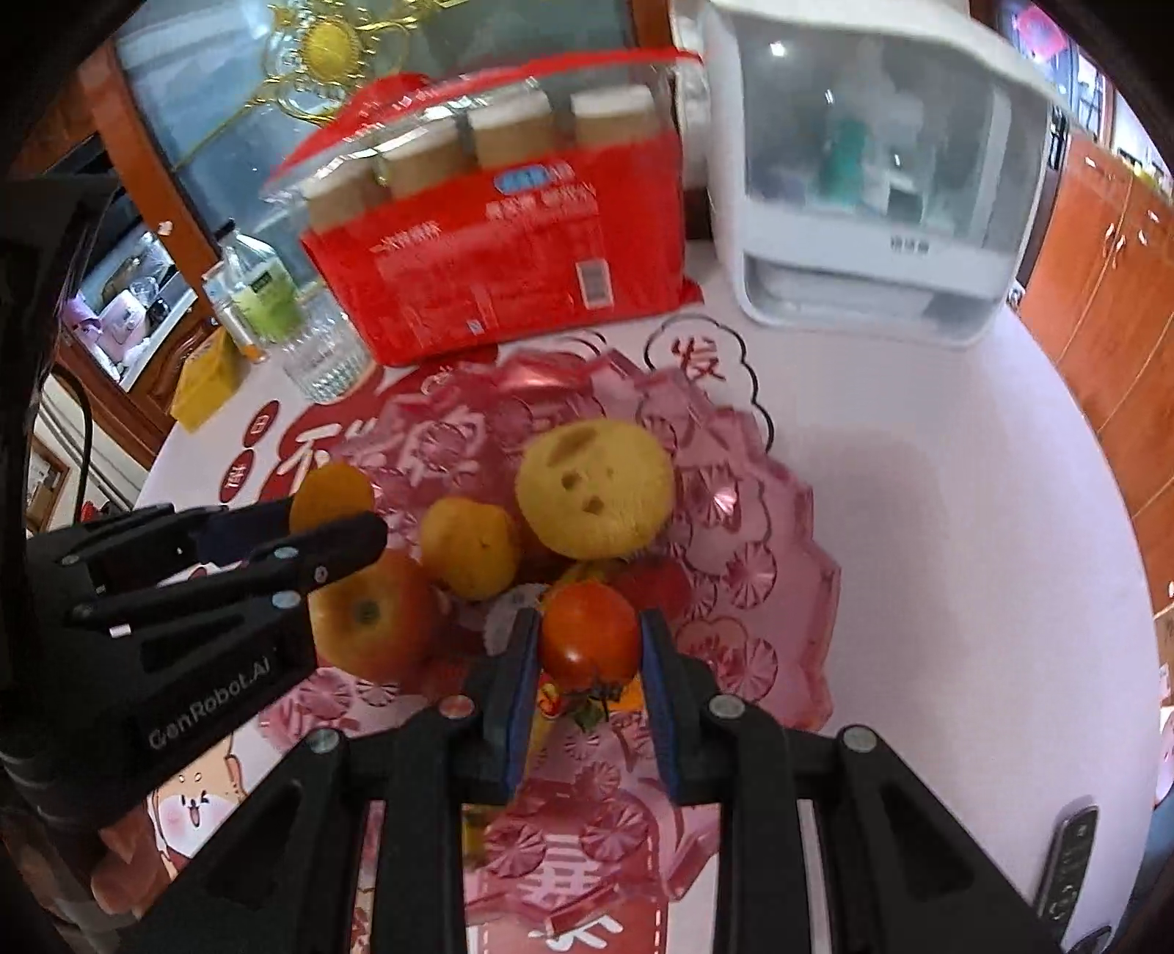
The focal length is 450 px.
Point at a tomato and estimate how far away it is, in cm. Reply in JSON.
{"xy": [589, 635], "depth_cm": 10.9}
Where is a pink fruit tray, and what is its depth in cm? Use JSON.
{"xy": [764, 580], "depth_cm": 17.7}
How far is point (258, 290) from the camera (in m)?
0.362
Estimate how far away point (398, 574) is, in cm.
18.7
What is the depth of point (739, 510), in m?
0.195
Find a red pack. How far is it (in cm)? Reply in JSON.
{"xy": [514, 265], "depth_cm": 28.9}
